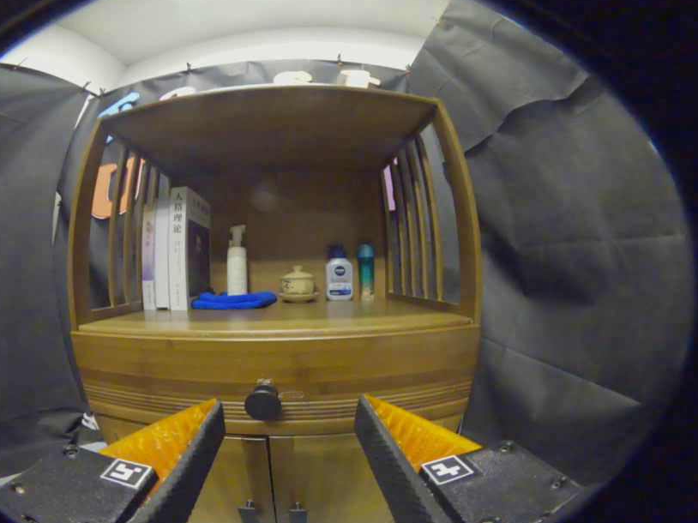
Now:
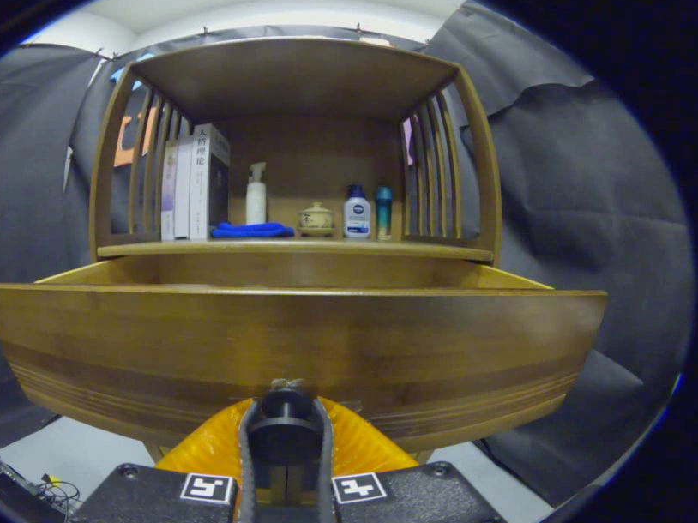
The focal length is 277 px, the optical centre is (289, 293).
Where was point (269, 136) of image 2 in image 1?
[248, 195]
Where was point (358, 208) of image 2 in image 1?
[339, 270]
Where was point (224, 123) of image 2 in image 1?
[202, 182]
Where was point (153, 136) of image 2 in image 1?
[131, 197]
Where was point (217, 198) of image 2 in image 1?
[197, 265]
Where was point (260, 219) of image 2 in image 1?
[241, 286]
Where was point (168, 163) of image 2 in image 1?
[146, 229]
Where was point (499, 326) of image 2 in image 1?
hidden
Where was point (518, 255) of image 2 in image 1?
[506, 294]
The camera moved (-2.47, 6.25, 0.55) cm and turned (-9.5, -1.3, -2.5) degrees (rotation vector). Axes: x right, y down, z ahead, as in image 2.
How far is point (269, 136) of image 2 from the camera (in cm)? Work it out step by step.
Match in image 1: (248, 195)
Lens distortion: too large to triangulate
Depth by eye: about 57.7 cm
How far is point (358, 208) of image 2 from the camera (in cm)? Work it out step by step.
Match in image 1: (339, 270)
Lens distortion: too large to triangulate
Depth by eye: about 58.7 cm
